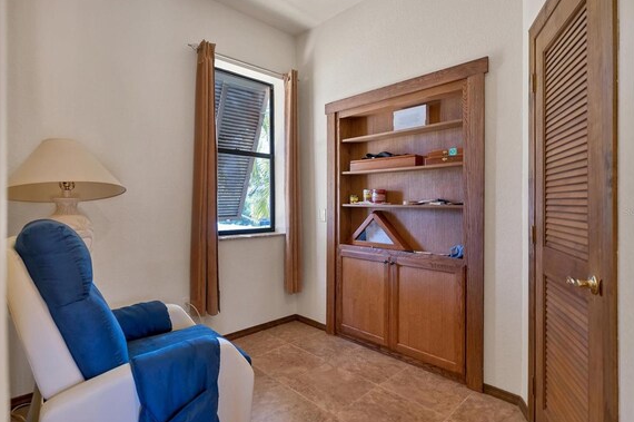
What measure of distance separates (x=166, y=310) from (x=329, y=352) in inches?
56.1

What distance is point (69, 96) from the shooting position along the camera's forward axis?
221 centimetres

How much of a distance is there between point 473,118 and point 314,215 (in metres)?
1.70

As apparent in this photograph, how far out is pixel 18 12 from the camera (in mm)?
2006

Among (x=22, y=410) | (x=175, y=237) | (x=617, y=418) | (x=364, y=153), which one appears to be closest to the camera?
(x=617, y=418)

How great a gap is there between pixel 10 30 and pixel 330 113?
2.31m

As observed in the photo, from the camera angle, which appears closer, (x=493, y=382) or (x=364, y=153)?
(x=493, y=382)

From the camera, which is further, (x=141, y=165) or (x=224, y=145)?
(x=224, y=145)

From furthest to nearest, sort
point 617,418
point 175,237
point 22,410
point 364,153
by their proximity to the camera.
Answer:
point 364,153 > point 175,237 > point 22,410 > point 617,418

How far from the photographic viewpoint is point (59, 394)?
1.13 m

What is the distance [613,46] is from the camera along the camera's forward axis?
1.09m

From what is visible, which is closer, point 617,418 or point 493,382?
point 617,418

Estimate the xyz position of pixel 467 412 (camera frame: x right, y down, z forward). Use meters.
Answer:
(0.89, 1.19, 2.04)

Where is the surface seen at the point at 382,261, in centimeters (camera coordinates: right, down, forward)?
(54, 42, 284)

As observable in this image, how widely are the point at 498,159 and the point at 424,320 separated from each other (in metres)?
1.25

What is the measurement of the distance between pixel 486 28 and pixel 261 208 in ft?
7.92

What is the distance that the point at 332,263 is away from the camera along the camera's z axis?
10.6ft

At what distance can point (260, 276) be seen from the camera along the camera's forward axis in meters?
3.31

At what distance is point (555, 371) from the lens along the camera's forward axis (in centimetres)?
159

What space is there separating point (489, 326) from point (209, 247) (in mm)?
2125

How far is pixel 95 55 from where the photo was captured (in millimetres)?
2311

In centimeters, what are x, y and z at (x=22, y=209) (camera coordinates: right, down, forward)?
(-183, -1, 206)

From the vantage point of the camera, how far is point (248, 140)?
11.1ft
